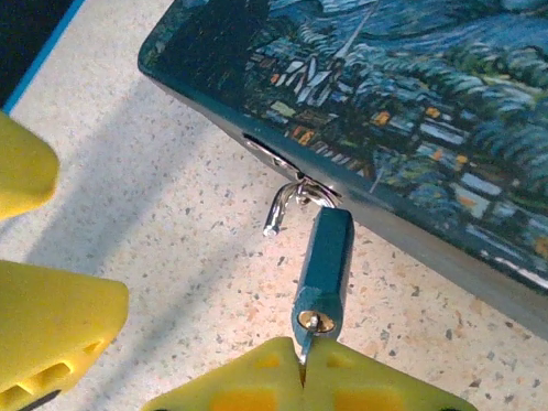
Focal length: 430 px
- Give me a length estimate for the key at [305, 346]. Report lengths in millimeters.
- 30 millimeters
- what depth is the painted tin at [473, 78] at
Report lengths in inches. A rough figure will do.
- 3 inches
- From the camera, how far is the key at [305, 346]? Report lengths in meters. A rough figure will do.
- 0.09 meters
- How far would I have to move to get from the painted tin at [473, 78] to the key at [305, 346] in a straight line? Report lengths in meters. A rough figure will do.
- 0.06 meters
